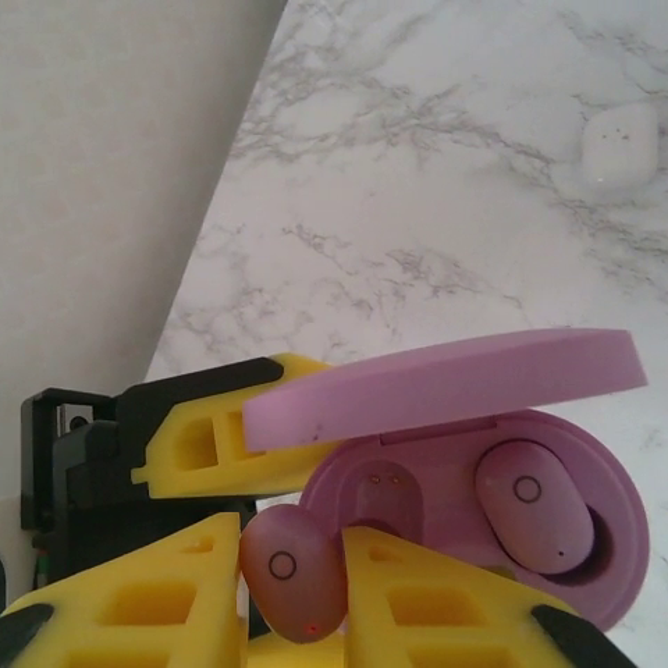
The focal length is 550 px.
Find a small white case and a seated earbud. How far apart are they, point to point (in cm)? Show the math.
Small white case: pixel (619, 146), depth: about 35.9 cm
Seated earbud: pixel (536, 504), depth: about 8.6 cm
Difference across the image: about 23.4 cm
Depth difference = 35.9 - 8.6 = 27.3 cm
Total distance = sqrt(difference across the image^2 + depth difference^2) = sqrt(23.4^2 + 27.3^2) = 36.0 cm
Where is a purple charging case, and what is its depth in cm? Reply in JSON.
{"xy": [624, 554], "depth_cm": 8.5}
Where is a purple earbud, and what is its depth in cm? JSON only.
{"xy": [292, 568], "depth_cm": 8.0}
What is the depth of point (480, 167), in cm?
44.8
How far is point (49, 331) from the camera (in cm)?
63.9
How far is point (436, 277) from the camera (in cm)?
45.0
